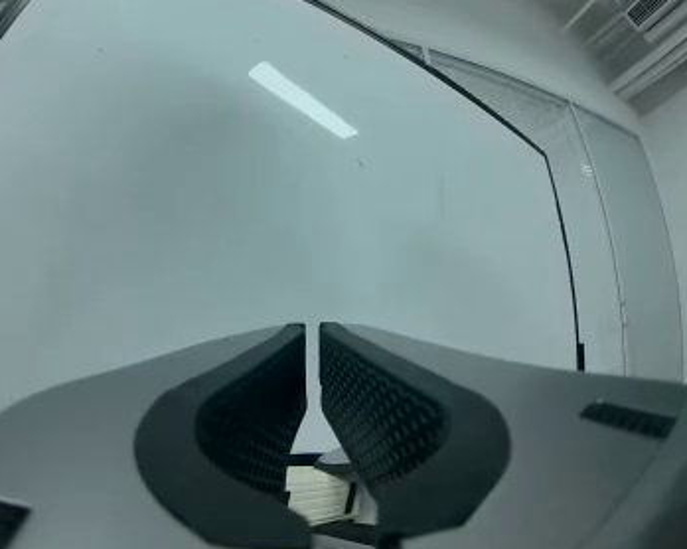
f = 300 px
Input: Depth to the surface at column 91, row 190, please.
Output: about 17.2cm
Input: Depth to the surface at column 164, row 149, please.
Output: about 20.5cm
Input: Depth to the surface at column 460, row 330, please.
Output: about 41.9cm
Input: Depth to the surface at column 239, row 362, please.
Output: about 8.8cm
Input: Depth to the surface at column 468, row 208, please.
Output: about 46.6cm
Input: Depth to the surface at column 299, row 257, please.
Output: about 27.8cm
